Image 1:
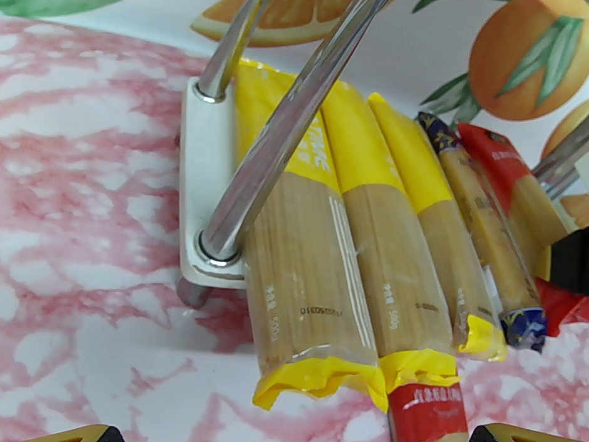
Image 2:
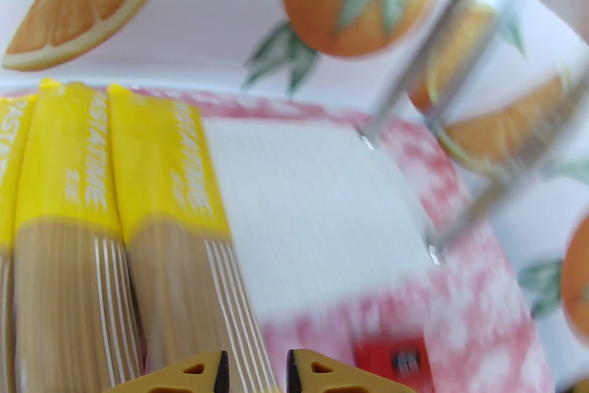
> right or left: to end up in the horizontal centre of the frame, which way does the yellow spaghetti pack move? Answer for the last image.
Right
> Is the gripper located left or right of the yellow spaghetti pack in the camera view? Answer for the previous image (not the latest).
Left
